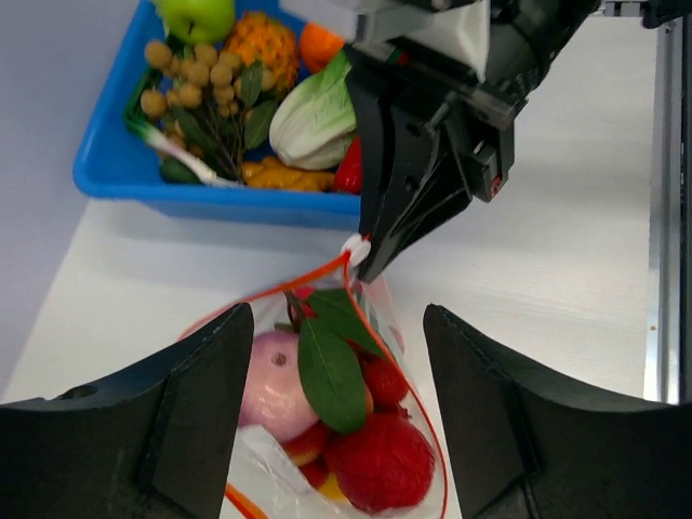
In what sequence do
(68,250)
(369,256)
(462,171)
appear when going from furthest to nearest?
(68,250), (369,256), (462,171)

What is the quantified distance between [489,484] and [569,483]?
3.2cm

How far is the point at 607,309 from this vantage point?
419mm

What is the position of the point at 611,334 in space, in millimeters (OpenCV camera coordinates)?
(260, 70, 411)

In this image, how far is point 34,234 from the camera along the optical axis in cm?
51.9

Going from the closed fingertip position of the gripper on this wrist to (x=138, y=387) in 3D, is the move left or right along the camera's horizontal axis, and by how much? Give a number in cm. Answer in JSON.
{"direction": "left", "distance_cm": 3.7}

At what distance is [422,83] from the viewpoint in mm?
164

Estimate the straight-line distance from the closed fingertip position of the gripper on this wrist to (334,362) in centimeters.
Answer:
13.1

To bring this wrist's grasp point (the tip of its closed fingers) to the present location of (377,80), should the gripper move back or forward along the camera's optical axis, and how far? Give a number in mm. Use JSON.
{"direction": "forward", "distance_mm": 25}

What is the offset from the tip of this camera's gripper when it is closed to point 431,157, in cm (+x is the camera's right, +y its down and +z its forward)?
(3.8, -6.4, 2.9)

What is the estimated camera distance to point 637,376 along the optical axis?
395mm

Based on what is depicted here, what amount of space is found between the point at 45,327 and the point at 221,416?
0.55 m

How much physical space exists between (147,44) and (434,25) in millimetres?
425

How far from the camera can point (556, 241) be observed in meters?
0.45

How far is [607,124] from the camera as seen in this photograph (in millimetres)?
484

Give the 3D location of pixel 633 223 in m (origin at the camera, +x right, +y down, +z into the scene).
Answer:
(0.303, -0.043, 0.442)

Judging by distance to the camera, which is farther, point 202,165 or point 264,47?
point 264,47

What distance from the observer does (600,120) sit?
487 millimetres

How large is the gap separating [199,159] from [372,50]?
0.36m

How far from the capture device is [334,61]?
0.46m

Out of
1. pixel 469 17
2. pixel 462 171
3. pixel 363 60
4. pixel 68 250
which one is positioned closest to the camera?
pixel 469 17

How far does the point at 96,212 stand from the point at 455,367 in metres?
0.61

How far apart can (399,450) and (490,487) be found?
0.602 ft

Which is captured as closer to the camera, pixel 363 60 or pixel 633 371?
pixel 363 60

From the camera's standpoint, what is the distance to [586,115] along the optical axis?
1.616 feet

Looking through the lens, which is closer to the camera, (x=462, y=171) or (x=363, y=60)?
(x=363, y=60)

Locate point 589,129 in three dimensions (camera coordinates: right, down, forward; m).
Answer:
(0.282, -0.156, 0.486)
